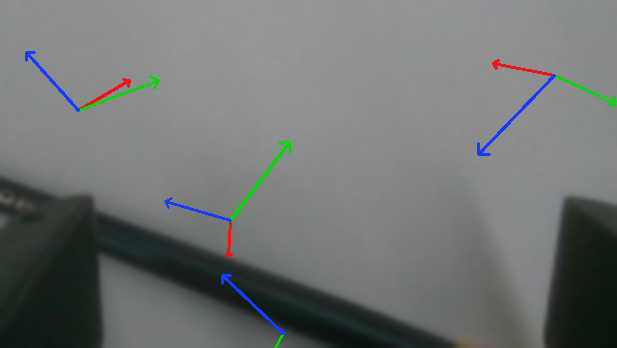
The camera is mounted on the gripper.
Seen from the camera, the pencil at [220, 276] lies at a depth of 12.7cm.
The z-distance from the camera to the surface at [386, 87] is 13.6cm.
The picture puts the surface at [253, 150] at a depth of 13.4cm.
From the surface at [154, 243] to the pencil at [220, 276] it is 1.4cm.
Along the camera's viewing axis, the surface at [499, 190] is 13.4cm out.
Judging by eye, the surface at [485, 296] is 13.1cm from the camera.
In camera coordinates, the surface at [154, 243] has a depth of 12.9cm.
